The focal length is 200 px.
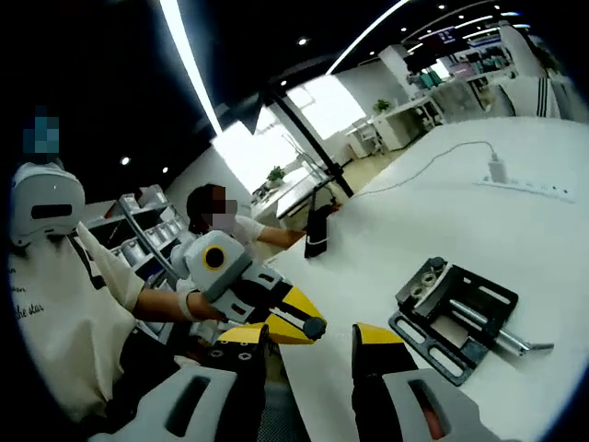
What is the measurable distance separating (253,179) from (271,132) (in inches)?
44.74

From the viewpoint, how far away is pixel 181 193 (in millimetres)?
3913

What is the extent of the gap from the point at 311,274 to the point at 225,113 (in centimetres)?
400.4

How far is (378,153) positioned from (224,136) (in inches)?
139.89

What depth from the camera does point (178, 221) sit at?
295.5 centimetres

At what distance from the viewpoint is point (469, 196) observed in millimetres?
315

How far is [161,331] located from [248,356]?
65.54 inches

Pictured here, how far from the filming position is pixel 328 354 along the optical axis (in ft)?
0.885

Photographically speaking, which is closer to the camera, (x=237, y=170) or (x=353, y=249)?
(x=353, y=249)

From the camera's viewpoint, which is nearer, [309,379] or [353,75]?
[309,379]

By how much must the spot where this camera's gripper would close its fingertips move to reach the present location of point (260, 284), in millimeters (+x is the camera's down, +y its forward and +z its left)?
(-5, 81, 53)

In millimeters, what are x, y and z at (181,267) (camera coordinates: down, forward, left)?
(40, 194, 145)

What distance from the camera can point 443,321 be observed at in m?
0.173

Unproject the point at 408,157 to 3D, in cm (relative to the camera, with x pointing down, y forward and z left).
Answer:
(-32.5, 71.3, -44.6)

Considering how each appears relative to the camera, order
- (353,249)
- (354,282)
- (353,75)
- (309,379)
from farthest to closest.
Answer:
1. (353,75)
2. (353,249)
3. (354,282)
4. (309,379)

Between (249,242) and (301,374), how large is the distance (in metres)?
0.744

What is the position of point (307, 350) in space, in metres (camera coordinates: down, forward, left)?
(0.206, 0.299, -0.005)

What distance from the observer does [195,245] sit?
8.06 inches

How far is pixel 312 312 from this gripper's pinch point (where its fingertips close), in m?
0.039

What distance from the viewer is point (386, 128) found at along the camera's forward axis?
3125mm

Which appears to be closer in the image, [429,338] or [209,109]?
[429,338]

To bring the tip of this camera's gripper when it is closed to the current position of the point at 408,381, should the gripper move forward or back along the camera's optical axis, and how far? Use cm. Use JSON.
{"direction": "back", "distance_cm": 8.0}

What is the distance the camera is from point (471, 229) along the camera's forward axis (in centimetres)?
25.9

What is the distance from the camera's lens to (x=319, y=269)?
0.489 m

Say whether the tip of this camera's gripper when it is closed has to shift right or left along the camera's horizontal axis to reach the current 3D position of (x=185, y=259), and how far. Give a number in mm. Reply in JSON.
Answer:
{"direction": "left", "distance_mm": 143}

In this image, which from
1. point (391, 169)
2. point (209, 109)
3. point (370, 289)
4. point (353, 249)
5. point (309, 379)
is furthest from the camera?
point (209, 109)

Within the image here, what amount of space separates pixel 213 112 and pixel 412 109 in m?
3.736
